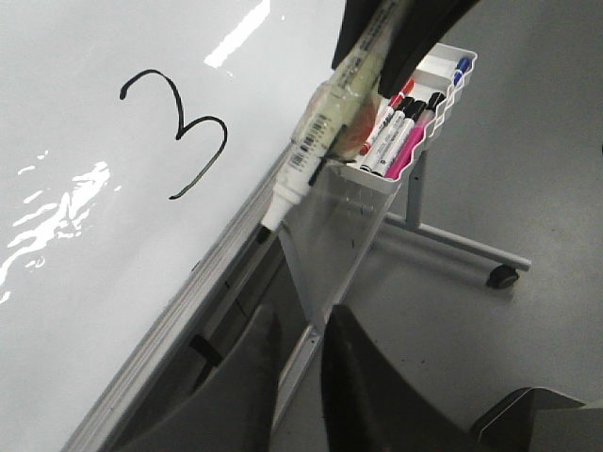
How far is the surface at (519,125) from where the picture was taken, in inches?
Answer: about 59 inches
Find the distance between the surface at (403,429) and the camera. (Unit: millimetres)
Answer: about 66 millimetres
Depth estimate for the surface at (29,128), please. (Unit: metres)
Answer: about 0.26 metres
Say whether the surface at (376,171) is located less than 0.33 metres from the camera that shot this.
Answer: no
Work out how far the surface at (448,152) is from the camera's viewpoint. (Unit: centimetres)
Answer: about 147 centimetres
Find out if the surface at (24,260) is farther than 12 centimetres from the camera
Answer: yes
